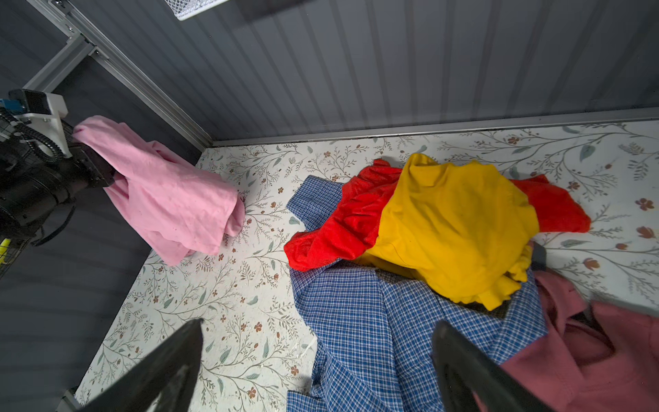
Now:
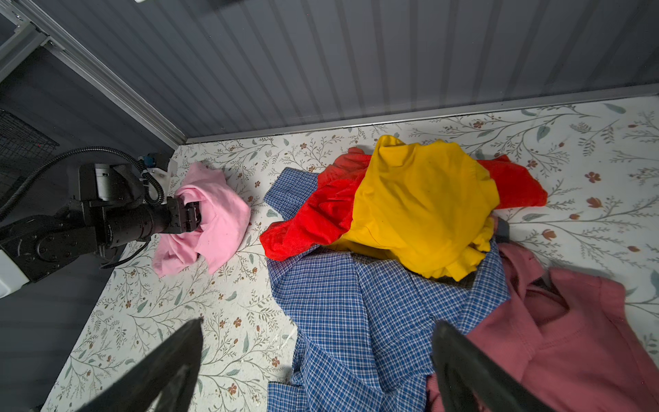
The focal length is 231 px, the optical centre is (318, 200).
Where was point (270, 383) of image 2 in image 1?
[289, 392]
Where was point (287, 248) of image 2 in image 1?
[311, 260]
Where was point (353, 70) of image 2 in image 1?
[382, 81]
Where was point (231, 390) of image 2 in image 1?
[250, 394]
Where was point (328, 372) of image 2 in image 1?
[350, 390]
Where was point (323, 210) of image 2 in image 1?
[348, 225]
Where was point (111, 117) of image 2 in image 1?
[145, 121]
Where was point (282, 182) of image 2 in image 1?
[305, 190]
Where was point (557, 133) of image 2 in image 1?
[603, 153]
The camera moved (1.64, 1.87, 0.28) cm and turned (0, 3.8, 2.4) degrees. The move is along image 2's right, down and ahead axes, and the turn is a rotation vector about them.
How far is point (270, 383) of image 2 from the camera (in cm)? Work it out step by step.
Match in image 1: (289, 392)
Lens distortion: small, but non-square pixels can throw off triangulation
Depth ≈ 34.5 cm
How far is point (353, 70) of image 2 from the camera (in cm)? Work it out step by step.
Match in image 1: (382, 81)
Lens distortion: small, but non-square pixels can throw off triangulation
Depth ≈ 47.5 cm
